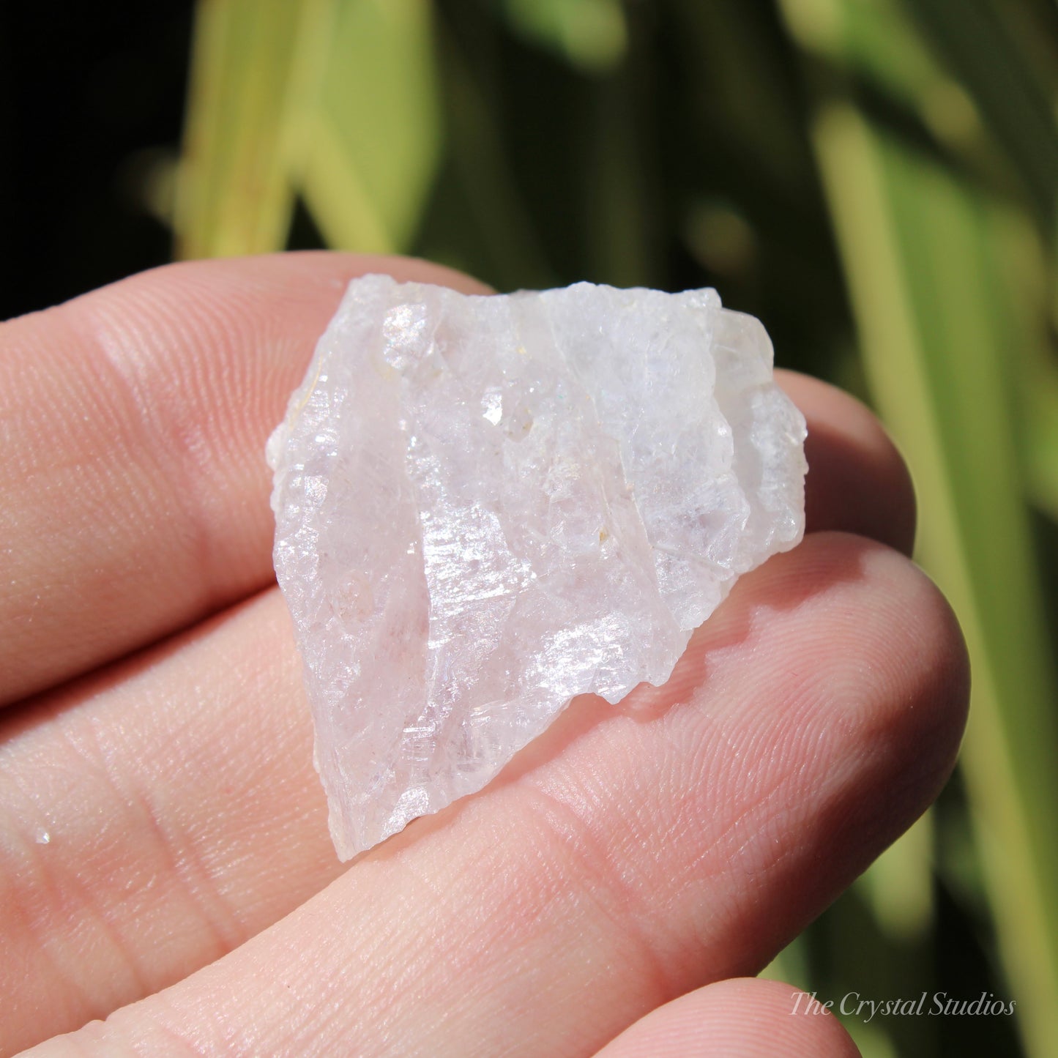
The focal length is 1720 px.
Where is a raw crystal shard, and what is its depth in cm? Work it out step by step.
Position in the image: (513, 518)
Edges: (314, 716), (725, 310)
Apparent size = sqrt((725 - 314)**2 + (716 - 310)**2) = 578 px
Real size ~ 3.4 cm
Distance from the camera = focal length * real size / apparent size = 1720 * 3.4 / 578 = 10.1 cm
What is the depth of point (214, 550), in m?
0.11
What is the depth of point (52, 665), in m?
0.11
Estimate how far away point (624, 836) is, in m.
0.09
